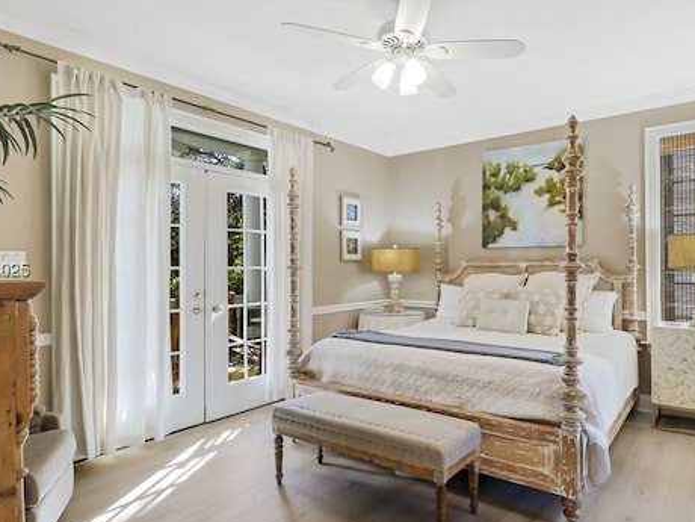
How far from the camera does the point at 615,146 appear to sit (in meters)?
3.89

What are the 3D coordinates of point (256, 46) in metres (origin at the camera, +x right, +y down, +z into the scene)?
(-0.59, -1.42, 3.14)

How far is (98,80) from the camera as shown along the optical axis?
3164 mm

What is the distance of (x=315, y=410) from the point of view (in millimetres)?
2550

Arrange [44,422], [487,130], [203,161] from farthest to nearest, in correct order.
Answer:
[487,130] → [203,161] → [44,422]

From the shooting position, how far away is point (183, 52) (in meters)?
3.28

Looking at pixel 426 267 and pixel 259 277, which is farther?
pixel 426 267

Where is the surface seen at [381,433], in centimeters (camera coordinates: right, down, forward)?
(17, 85, 222)

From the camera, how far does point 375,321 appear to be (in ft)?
15.6

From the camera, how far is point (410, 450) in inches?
82.5

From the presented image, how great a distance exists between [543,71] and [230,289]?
3066 mm

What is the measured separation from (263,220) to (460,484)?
278 cm

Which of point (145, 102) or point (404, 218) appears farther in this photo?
point (404, 218)

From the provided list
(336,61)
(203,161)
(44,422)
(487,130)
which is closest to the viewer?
(44,422)

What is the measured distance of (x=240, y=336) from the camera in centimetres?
410

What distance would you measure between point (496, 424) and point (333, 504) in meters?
0.97

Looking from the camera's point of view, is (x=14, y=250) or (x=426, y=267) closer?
(x=14, y=250)

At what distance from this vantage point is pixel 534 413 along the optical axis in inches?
87.6

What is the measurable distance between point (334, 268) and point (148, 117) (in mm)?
2210

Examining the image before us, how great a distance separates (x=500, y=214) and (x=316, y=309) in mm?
2130

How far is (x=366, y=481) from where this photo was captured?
267 centimetres

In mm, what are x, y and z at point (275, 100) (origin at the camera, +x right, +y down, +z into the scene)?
(-614, -1415, 4156)

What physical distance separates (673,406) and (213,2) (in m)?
4.10
